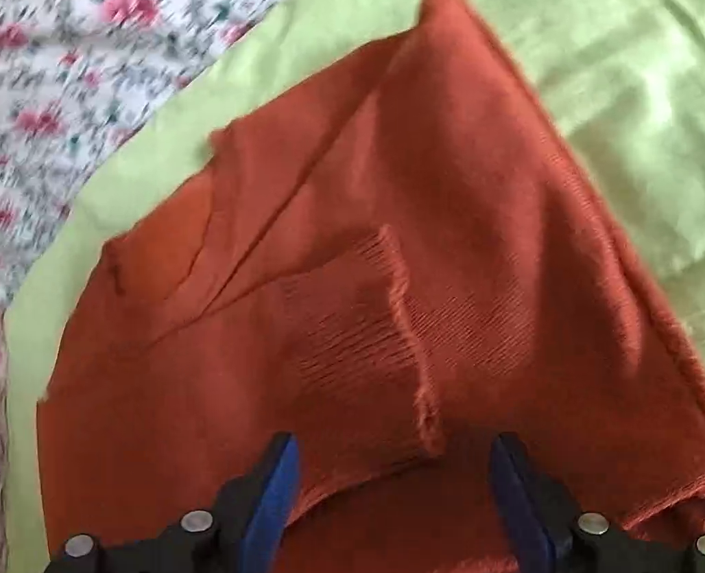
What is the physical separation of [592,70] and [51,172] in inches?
18.00

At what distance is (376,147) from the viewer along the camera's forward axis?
6.63 inches

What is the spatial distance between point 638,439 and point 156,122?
366mm

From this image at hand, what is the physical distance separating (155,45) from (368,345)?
11.81 inches

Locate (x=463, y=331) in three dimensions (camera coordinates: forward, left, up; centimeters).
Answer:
(12.8, -3.5, -1.4)

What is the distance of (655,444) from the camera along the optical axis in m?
0.079

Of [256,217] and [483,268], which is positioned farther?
[256,217]

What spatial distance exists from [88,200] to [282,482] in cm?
39.4

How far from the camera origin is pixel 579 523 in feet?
0.212

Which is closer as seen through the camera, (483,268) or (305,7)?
(483,268)

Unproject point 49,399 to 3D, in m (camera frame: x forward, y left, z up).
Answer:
(0.313, 0.289, -0.094)

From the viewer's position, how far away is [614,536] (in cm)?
5.9

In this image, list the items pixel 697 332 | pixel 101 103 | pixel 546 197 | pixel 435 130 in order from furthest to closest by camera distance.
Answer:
pixel 101 103
pixel 435 130
pixel 546 197
pixel 697 332

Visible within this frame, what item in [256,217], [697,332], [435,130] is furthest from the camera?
[256,217]

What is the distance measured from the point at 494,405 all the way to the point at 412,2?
0.701ft

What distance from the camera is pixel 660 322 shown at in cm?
8.9

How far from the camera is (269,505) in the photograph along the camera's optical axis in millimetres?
86

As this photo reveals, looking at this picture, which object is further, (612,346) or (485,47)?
(485,47)

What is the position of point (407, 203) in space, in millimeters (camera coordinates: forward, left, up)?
(154, -20, 31)

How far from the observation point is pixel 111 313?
0.899ft

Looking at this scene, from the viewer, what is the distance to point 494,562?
0.088 m

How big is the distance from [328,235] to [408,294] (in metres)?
0.051

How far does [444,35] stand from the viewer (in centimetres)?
14.0
